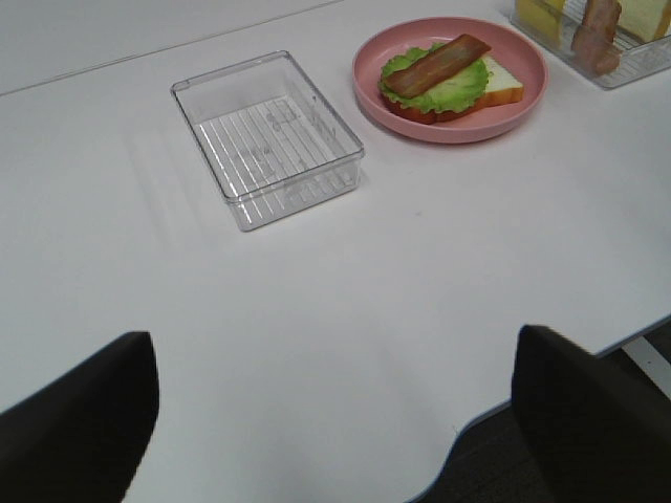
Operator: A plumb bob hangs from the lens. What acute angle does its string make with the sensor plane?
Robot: Around 52 deg
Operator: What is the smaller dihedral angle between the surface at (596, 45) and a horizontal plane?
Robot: Around 79 deg
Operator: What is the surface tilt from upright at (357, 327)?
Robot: Around 90 deg
